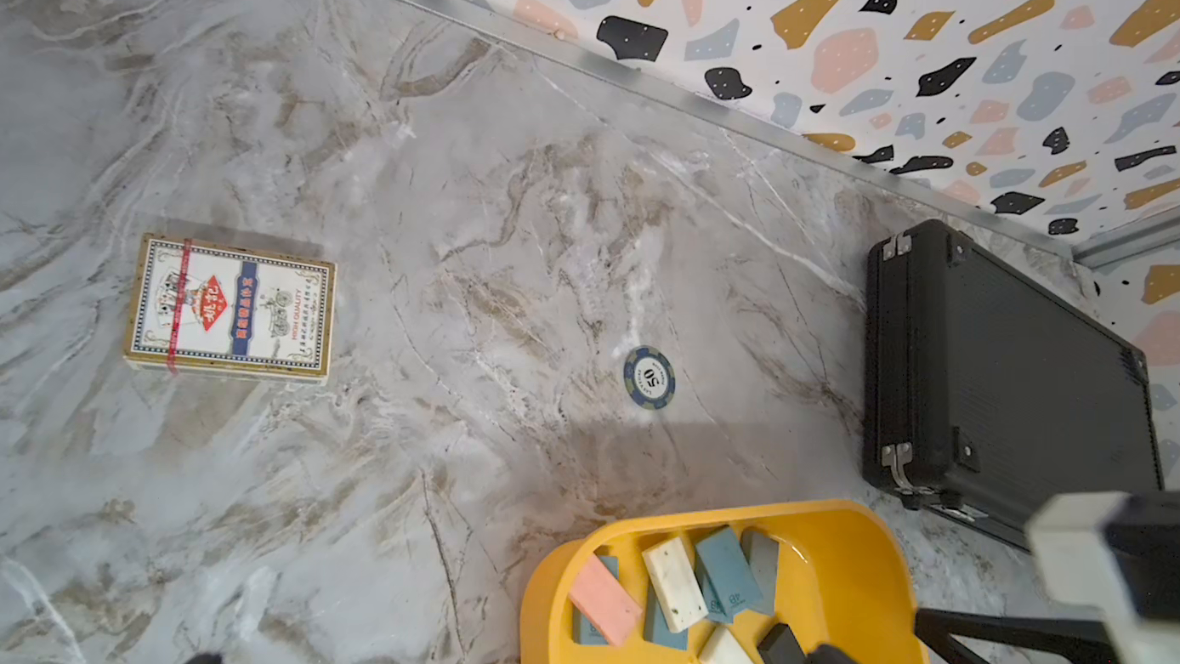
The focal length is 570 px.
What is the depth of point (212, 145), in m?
0.310
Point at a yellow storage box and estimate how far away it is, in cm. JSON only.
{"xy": [536, 662], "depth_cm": 26.9}
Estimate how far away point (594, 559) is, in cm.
31.4
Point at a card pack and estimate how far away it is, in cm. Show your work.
Position in the image: (232, 309)
Endpoints: (223, 371), (234, 250)
Apparent size = sqrt((234 - 223)**2 + (371 - 250)**2) = 121 px
Actual size ~ 5.6 cm
Distance = focal length * actual size / apparent size = 570 * 5.6 / 121 = 26.4 cm
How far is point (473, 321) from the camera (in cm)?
34.5
